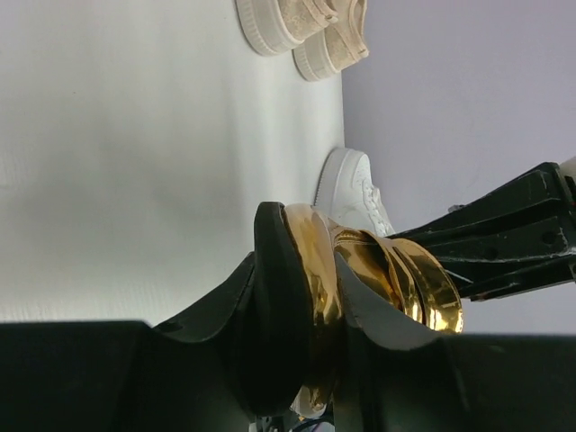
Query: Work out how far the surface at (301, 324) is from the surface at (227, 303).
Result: 2.0 cm.
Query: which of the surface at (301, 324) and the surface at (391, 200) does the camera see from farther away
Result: The surface at (391, 200).
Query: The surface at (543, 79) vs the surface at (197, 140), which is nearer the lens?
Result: The surface at (197, 140).
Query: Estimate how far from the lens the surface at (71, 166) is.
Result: 21.5 cm.
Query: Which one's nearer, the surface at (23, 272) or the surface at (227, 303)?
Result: The surface at (227, 303).
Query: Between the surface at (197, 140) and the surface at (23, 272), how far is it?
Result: 16.6 cm.
